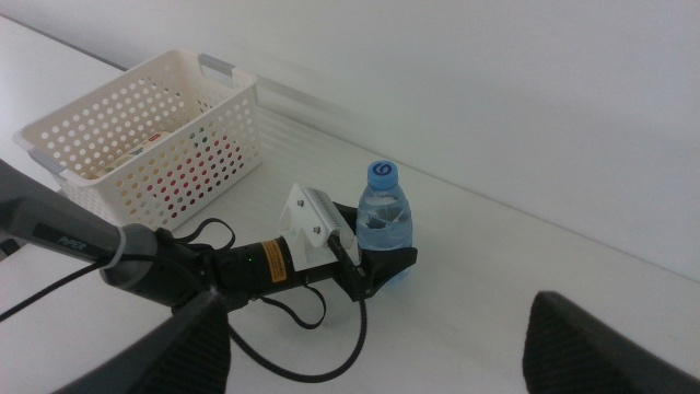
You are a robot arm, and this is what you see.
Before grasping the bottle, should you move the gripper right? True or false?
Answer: True.
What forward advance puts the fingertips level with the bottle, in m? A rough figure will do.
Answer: 0.38
